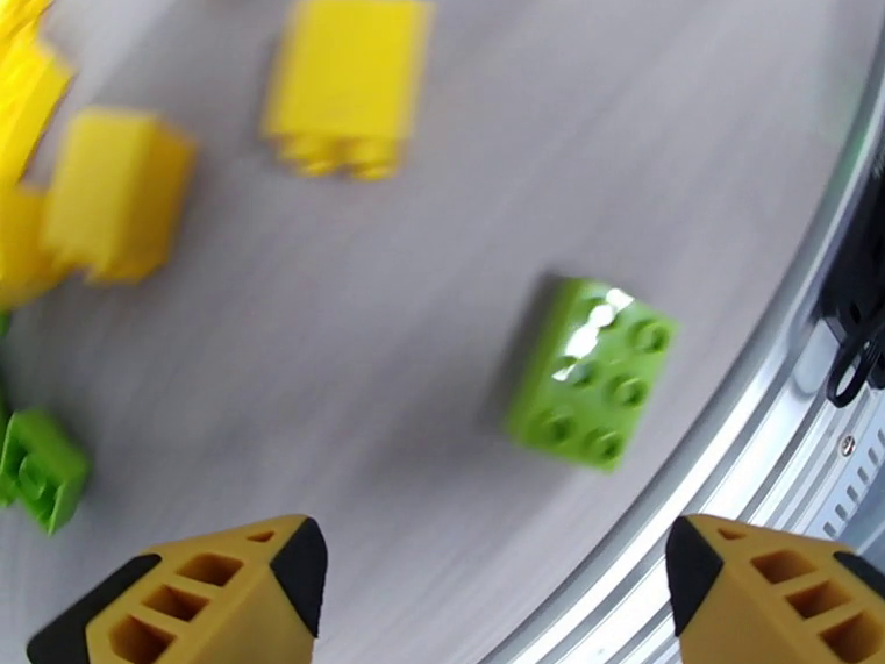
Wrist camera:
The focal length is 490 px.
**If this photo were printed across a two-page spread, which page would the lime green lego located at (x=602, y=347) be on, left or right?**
right

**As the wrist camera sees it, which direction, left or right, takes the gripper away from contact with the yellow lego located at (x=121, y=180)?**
right

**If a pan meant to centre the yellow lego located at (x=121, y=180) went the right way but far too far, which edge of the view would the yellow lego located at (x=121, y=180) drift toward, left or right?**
right

